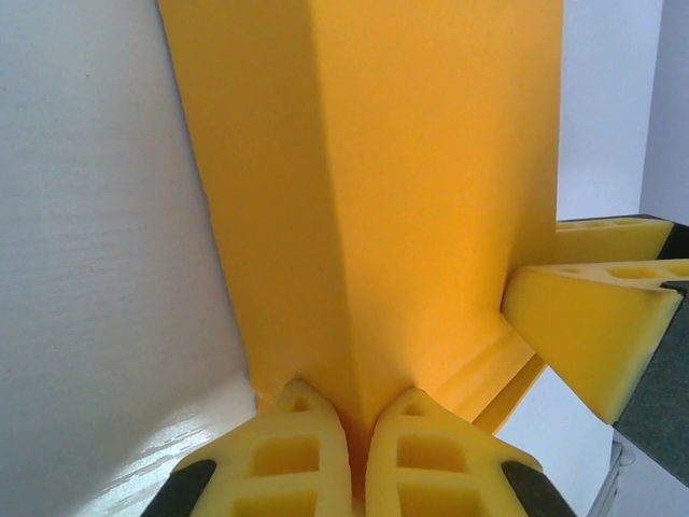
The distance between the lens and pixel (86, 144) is 7 cm.
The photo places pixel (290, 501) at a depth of 6 cm.
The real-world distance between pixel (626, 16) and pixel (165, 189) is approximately 42 cm.
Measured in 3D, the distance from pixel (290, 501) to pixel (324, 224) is 4 cm.
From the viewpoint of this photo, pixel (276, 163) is 8 cm away.
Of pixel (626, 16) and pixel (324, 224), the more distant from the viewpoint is pixel (626, 16).
